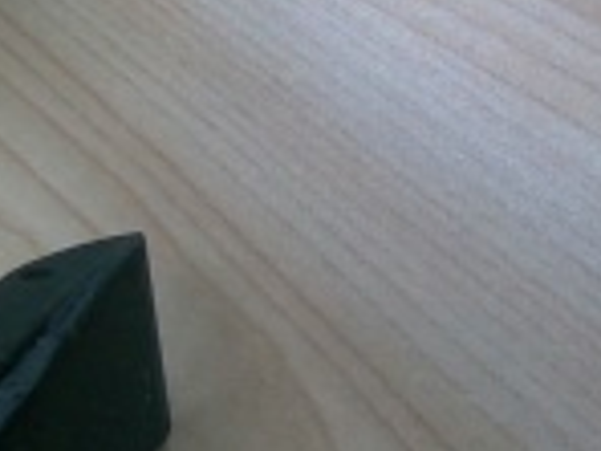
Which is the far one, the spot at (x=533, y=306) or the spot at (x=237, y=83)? spot at (x=237, y=83)
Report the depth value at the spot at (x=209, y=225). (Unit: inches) 5.0
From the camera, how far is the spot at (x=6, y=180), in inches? 5.5
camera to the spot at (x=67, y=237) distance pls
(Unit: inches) 5.2
